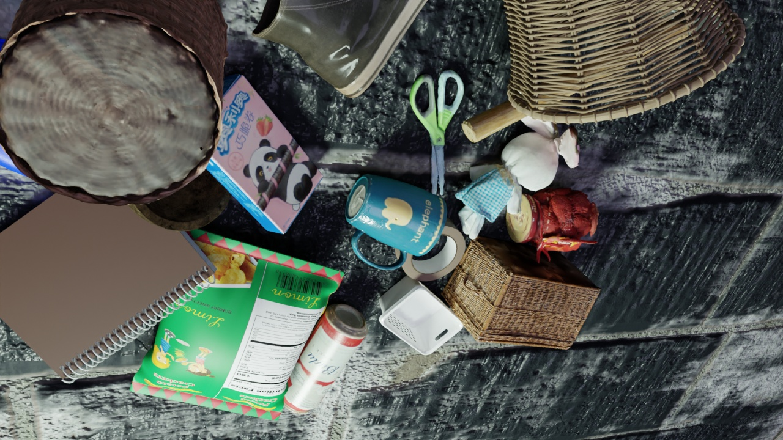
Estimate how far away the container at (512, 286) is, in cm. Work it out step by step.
Edge pixels: (449, 279), (588, 315)
Physical size ~ 21.3 cm
Size in pixels = sqrt((588 - 449)**2 + (315 - 279)**2) = 144 px
Focal length ~ 560 px
Distance from the camera = focal length * physical size / size in pixels = 560 * 21.3 / 144 = 82.8 cm
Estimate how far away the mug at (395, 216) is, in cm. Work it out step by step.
Edge pixels: (345, 218), (446, 218)
Physical size ~ 12.4 cm
Size in pixels = 446 - 345 = 101 px
Distance from the camera = focal length * physical size / size in pixels = 560 * 12.4 / 101 = 68.8 cm
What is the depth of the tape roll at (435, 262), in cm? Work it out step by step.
Edge pixels: (410, 277), (462, 233)
Physical size ~ 9.5 cm
Size in pixels = sqrt((462 - 410)**2 + (277 - 233)**2) = 68 px
Distance from the camera = focal length * physical size / size in pixels = 560 * 9.5 / 68 = 78.2 cm
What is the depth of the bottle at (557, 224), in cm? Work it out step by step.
Edge pixels: (505, 223), (598, 223)
Physical size ~ 13.0 cm
Size in pixels = 598 - 505 = 93 px
Distance from the camera = focal length * physical size / size in pixels = 560 * 13.0 / 93 = 78.3 cm
